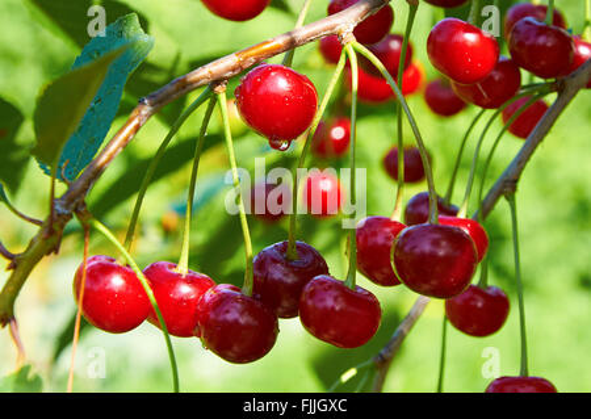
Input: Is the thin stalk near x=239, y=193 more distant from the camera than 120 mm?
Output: Yep.
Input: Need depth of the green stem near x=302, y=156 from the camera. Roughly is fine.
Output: About 280 mm.
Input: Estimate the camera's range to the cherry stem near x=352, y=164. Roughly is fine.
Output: About 278 mm.
